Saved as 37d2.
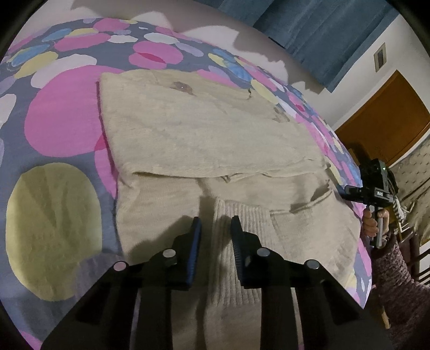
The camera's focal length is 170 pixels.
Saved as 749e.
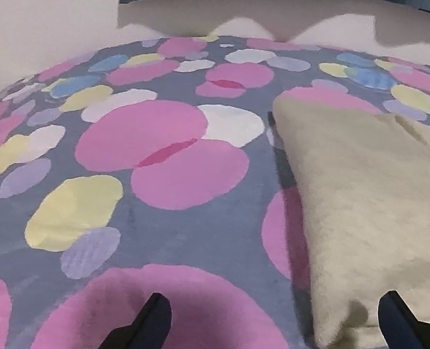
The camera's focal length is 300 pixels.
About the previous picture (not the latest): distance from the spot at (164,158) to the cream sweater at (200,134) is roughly 59 millimeters
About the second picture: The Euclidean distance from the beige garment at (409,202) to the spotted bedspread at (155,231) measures 180 millimeters.
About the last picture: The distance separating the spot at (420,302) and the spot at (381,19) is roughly 833 millimeters.
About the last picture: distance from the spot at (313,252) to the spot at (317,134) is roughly 117 millimeters
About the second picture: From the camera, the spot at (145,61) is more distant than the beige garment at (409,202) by 481 millimeters.
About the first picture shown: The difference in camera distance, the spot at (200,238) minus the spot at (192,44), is -283 millimeters.
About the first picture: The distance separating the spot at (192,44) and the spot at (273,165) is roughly 471 millimeters.
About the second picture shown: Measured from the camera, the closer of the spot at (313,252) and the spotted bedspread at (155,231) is the spot at (313,252).
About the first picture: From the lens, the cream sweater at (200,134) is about 171 millimeters away.
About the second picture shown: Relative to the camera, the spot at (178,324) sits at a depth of 145 millimeters.
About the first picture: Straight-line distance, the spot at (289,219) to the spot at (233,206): 75 millimeters.
